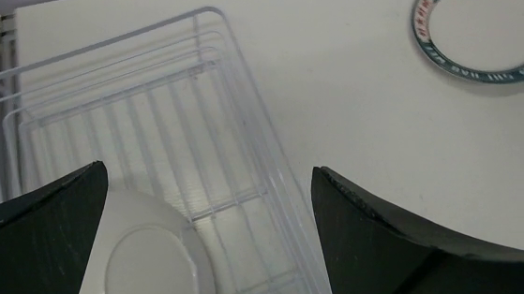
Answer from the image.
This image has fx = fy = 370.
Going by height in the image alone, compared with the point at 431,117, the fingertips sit lower.
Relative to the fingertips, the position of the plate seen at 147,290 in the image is lower.
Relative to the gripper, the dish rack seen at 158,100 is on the left.
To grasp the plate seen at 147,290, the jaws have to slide left.
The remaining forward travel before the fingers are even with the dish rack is 27 centimeters.
